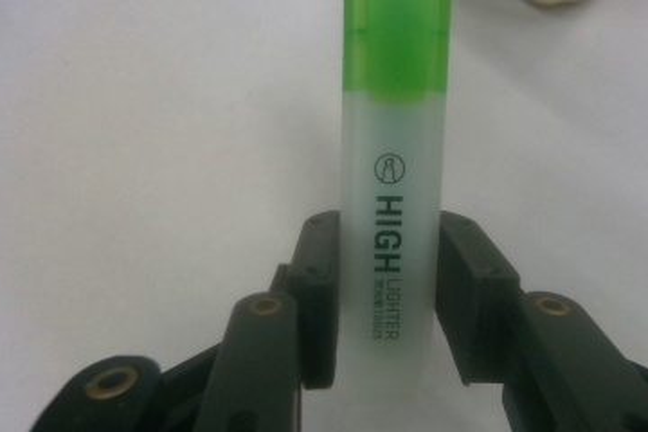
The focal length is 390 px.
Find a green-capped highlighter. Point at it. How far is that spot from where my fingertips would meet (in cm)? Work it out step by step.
Where the fingertips would meet: at (383, 238), depth ≈ 11.2 cm
Green-capped highlighter: at (396, 29), depth ≈ 7.8 cm
Forward = object depth − fingertip depth = 7.8 − 11.2 = -3.4 cm
Right of the fingertips ≈ 0.0 cm
Down from the fingertips ≈ -4.4 cm
Distance = √(forward² + right² + down²) = √((-3.4)² + 0.0² + (-4.4)²) = 5.6 cm
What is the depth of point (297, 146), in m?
0.17
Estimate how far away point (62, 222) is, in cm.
16.4
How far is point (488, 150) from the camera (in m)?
0.16
